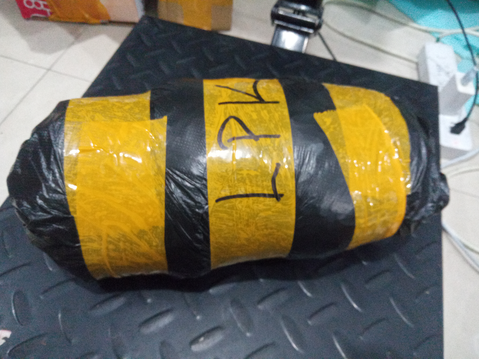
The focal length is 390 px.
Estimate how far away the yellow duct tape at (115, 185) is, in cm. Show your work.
Opposite edges: (114, 96), (115, 276)
Real span ≈ 11.4 cm
Span in the image = sqrt((115 - 114)^2 + (276 - 96)^2) = 180 px
Depth = focal length * real span / span in the image = 390 * 11.4 / 180 = 24.7 cm
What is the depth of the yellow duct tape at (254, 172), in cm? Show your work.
Opposite edges: (247, 78), (253, 259)
Real span ≈ 11.9 cm
Span in the image = sqrt((253 - 247)^2 + (259 - 78)^2) = 181 px
Depth = focal length * real span / span in the image = 390 * 11.9 / 181 = 25.6 cm
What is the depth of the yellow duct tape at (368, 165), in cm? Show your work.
Opposite edges: (345, 85), (384, 238)
Real span ≈ 10.8 cm
Span in the image = sqrt((384 - 345)^2 + (238 - 85)^2) = 158 px
Depth = focal length * real span / span in the image = 390 * 10.8 / 158 = 26.7 cm
